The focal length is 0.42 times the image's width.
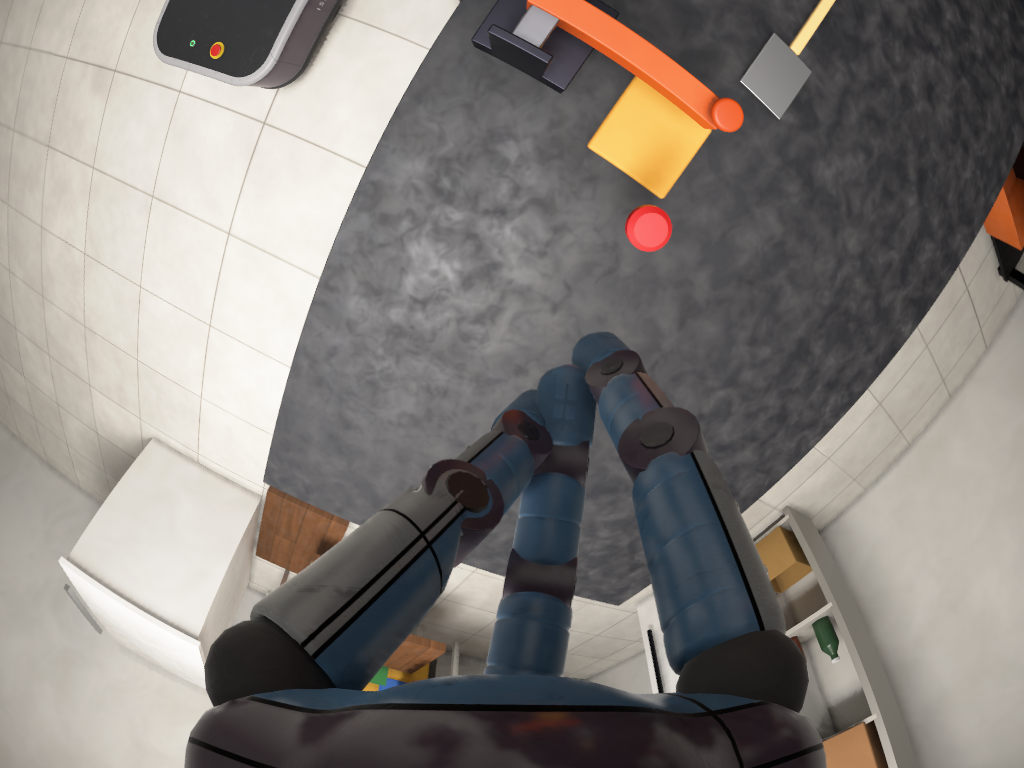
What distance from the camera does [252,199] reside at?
1.14 m

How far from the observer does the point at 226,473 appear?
1.83 m

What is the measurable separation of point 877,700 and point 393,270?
229.3cm

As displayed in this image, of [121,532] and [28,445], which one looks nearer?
[121,532]

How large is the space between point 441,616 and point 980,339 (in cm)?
376.5

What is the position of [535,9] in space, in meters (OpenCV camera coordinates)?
(0.021, -0.331, 0.280)

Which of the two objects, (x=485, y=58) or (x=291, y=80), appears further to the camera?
(x=291, y=80)

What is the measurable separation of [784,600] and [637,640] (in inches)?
52.16

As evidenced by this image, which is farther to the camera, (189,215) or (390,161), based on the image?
(189,215)

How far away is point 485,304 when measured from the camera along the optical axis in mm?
583

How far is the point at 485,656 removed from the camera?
2946 millimetres

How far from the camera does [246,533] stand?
1.77 m

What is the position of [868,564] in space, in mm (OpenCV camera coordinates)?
(2059, 1043, 1737)

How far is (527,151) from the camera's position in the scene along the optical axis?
0.47 metres

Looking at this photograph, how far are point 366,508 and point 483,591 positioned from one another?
180.2 centimetres

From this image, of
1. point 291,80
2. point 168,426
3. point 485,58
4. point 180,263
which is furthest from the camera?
point 168,426

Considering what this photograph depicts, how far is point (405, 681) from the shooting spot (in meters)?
2.04

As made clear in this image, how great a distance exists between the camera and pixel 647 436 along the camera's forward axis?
84mm

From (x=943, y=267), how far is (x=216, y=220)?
1.99 metres

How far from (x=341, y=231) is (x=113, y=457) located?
2652mm

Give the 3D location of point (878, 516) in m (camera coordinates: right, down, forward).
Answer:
(2.163, 0.782, 1.815)

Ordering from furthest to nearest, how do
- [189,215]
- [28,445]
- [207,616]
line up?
1. [28,445]
2. [207,616]
3. [189,215]

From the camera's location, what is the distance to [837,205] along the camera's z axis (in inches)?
18.94
